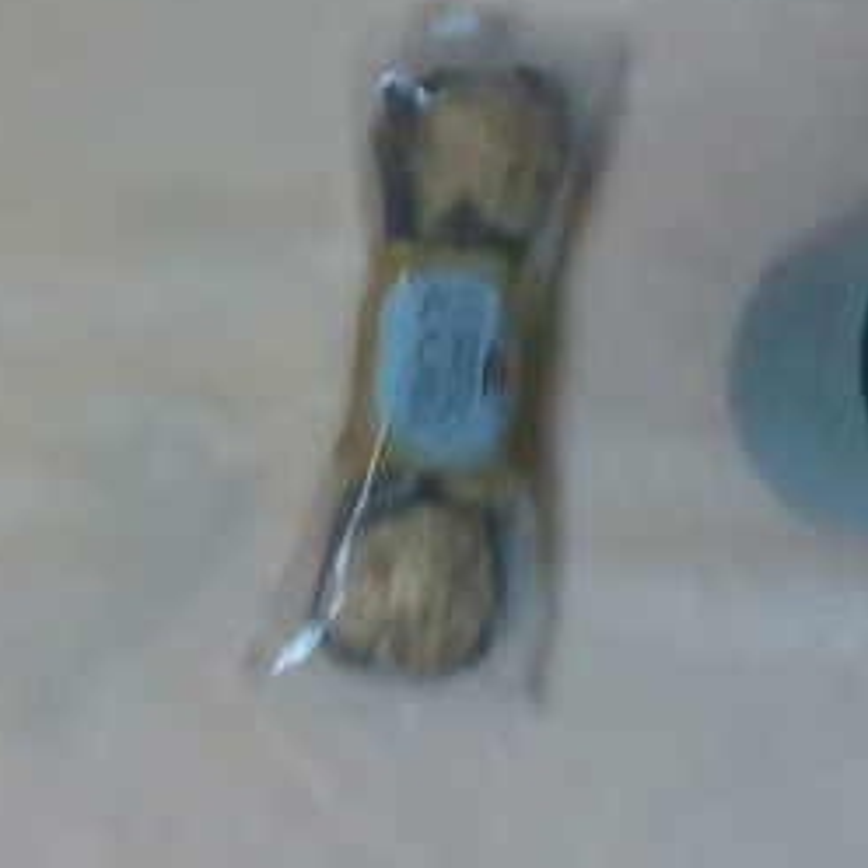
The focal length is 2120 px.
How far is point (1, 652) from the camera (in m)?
0.425
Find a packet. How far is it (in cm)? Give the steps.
Location: (411, 582)
Edge pixels: (391, 674), (527, 30)
Span in the image = sqrt((527 - 391)^2 + (674 - 30)^2) = 658 px
Physical span: about 13.1 cm
Distance = focal length * physical span / span in the image = 2120 * 13.1 / 658 = 42.2 cm
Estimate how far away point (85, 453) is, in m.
0.427
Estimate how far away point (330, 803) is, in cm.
42.2
